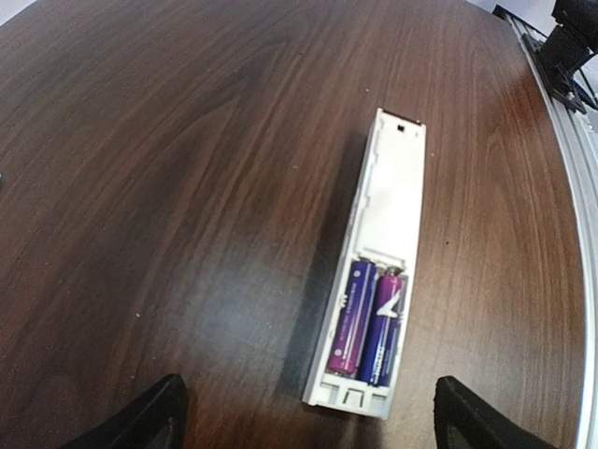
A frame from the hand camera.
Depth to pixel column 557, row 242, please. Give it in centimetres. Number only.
17.3
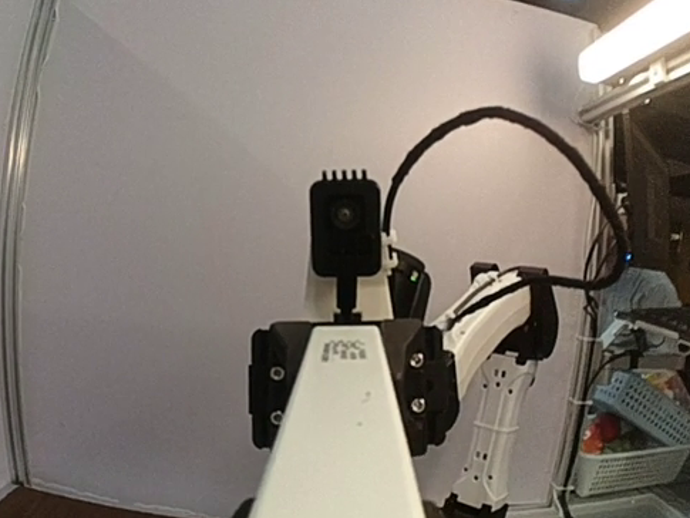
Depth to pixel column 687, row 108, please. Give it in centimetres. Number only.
311.1
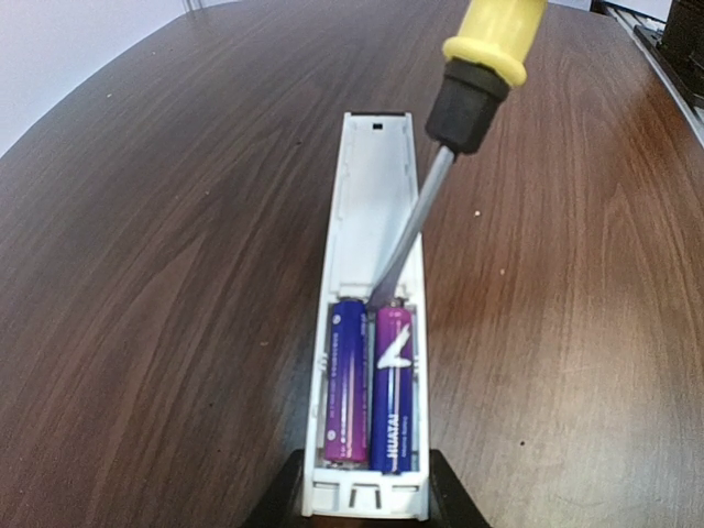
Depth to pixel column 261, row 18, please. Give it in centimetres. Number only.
37.4
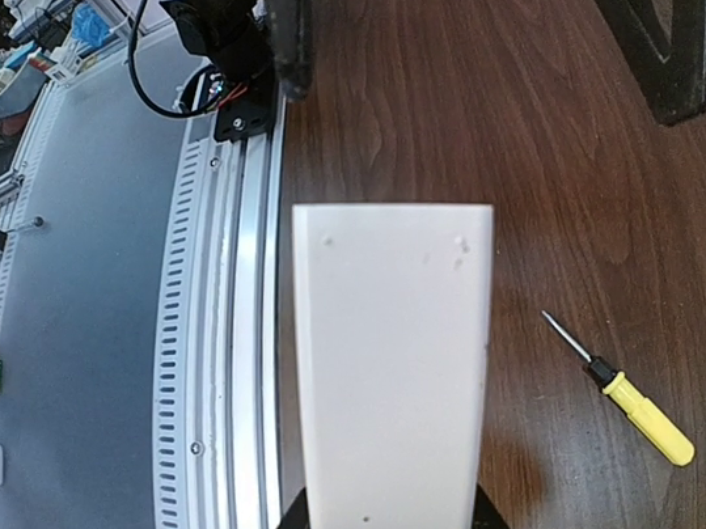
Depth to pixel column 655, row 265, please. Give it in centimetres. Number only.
27.1
